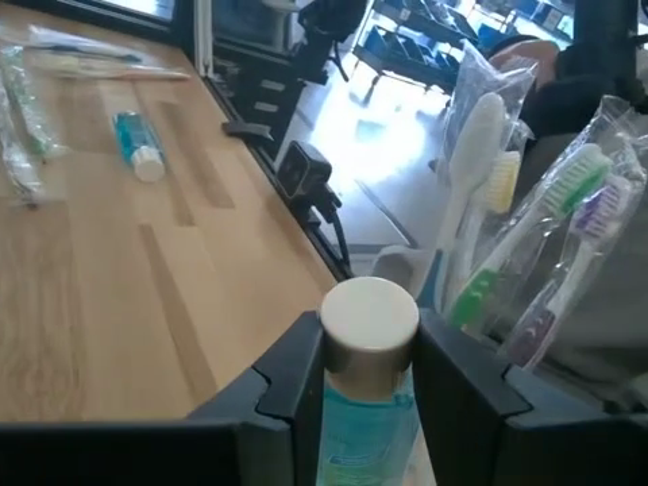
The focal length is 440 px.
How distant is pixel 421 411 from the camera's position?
9.0 centimetres

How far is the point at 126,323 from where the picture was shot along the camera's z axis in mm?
250

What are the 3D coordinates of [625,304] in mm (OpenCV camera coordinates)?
(471, 96, 670)

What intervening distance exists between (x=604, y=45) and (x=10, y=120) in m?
0.524

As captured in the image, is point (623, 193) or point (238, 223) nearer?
point (623, 193)

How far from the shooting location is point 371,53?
4424mm

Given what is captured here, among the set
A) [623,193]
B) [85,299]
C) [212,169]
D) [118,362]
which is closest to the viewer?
[623,193]

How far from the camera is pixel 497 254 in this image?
0.607 feet

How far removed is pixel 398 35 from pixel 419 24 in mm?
244

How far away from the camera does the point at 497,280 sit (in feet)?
0.615

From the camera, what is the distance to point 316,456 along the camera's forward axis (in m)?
0.083

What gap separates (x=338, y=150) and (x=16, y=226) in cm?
279.6

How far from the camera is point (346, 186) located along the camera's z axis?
100.97 inches

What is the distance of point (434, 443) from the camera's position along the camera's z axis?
0.084 meters

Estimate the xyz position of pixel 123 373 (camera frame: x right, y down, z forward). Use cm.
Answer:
(-10.3, 6.7, 22.5)

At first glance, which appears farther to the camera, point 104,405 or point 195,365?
point 195,365

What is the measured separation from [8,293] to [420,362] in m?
0.240
